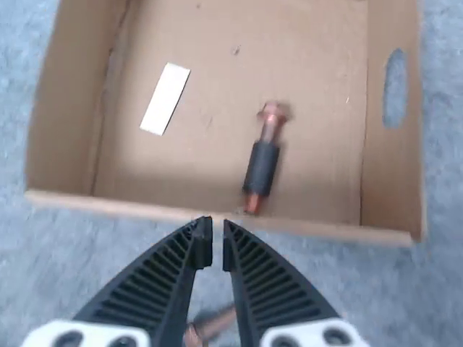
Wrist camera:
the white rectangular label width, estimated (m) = 0.018
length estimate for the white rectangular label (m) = 0.053
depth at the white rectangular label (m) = 0.231
